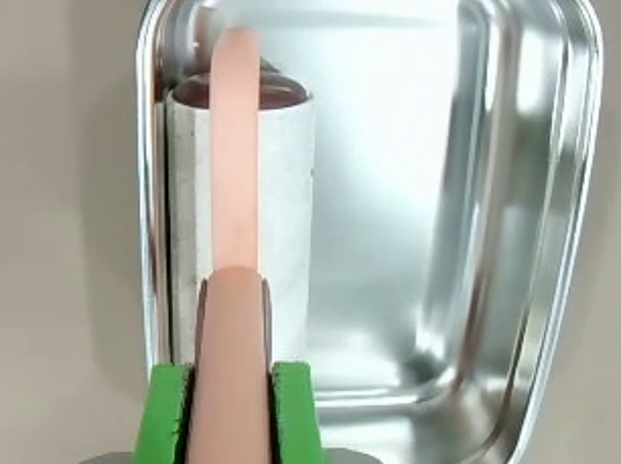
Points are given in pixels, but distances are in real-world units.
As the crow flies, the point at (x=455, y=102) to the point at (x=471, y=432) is 4.8in.
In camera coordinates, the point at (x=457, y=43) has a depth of 9.5in.
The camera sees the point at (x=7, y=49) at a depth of 8.8in.
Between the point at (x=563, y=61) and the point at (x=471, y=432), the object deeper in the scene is the point at (x=471, y=432).
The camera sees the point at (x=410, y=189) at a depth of 10.3in.
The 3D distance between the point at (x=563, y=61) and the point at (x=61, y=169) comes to 6.6in.
